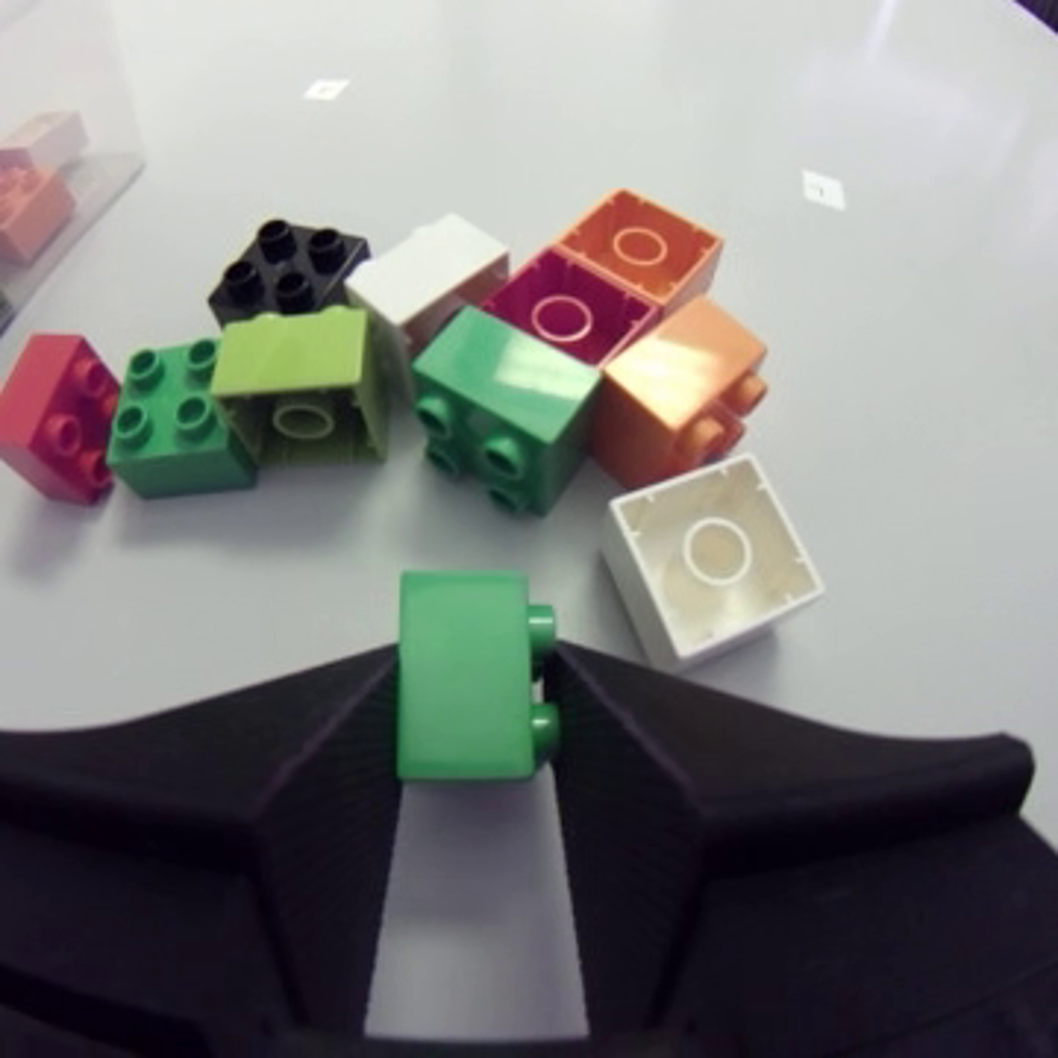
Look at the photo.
To tow the white brick at pixel (x=709, y=565) farther from the green brick at pixel (x=465, y=648), which way should the robot drag it, right or left?
=> Right.
Sliding the orange brick at pixel (x=683, y=389) straight sideways in the image until it meets the green brick at pixel (x=465, y=648), which direction would it travel: right or left?
=> Left.
In standard image coordinates, is the x value of the white brick at pixel (x=709, y=565) less than half the image width?
=> No.
